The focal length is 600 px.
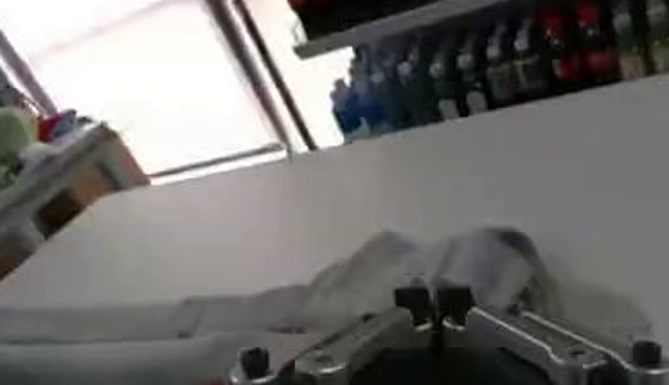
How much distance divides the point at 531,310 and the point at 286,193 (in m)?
0.347

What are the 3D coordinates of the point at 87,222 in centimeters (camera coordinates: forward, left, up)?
(85.6, 32.9, -3.9)

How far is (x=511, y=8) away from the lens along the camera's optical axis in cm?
144.2

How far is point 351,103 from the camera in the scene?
157.1 centimetres

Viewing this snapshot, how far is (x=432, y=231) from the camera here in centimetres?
46.4

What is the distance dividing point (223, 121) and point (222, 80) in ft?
0.698

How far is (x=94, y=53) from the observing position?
2760 mm

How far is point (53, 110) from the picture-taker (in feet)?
10.100

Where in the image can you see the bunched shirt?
(428, 263)

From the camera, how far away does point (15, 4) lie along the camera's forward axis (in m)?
2.767

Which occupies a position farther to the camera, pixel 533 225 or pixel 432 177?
pixel 432 177

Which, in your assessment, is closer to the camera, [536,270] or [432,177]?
[536,270]

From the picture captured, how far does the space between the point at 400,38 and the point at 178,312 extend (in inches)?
50.47

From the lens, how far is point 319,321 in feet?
1.381

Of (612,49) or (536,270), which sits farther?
(612,49)

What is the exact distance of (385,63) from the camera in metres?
1.531

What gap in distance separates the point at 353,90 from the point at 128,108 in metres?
1.639

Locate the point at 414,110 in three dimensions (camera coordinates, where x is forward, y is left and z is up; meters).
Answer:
(1.484, -0.204, 0.206)
